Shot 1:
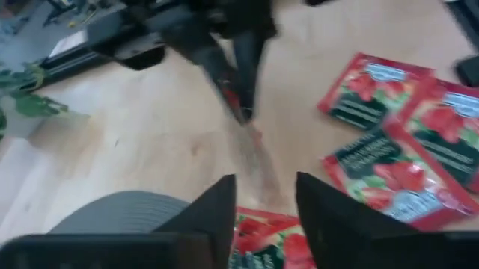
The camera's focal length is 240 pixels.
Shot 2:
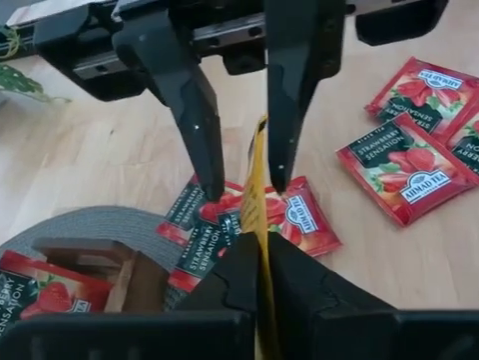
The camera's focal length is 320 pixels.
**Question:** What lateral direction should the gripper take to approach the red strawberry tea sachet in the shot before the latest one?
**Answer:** right

